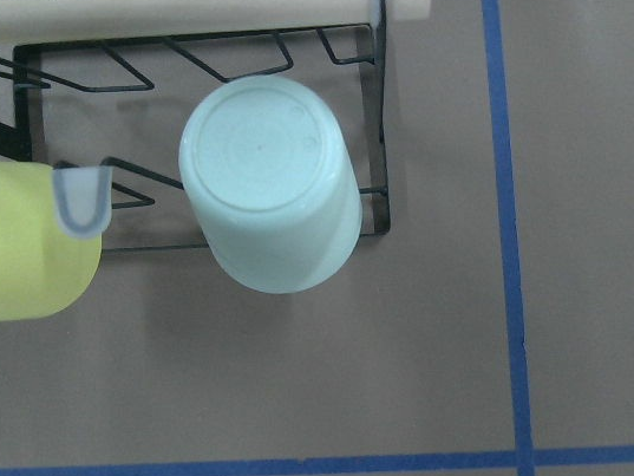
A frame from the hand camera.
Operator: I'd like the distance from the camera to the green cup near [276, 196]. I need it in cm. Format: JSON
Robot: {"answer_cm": 18.6}
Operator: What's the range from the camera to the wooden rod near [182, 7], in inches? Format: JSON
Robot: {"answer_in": 6.8}
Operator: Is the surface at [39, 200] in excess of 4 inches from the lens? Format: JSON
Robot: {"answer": true}
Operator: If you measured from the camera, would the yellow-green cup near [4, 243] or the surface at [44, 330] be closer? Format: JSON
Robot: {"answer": "yellow-green cup near [4, 243]"}
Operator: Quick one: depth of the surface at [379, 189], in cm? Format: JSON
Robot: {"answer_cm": 33.1}
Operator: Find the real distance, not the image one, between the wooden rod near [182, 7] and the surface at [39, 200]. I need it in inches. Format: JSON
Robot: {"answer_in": 4.2}
